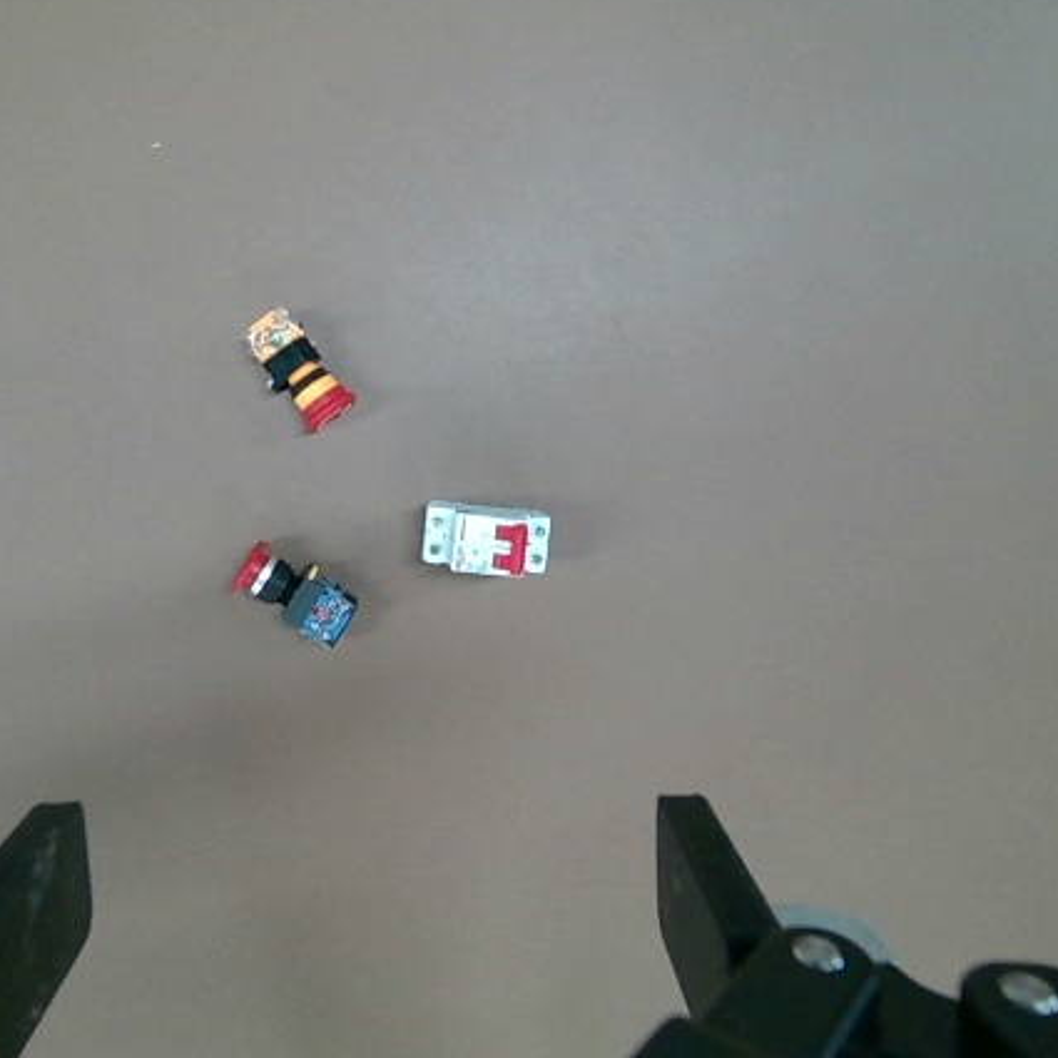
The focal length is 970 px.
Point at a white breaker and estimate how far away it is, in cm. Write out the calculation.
Location: (489, 541)
Endpoints: (423, 533), (550, 546)
Span in pixels = √((550 - 423)² + (546 - 533)²) = 128 px
Real span ≈ 7.9 cm
Distance = focal length × real span / span in pixels = 970 × 7.9 / 128 = 59.9 cm
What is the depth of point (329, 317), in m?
0.64
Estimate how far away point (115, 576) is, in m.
0.65
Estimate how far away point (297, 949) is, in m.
0.67
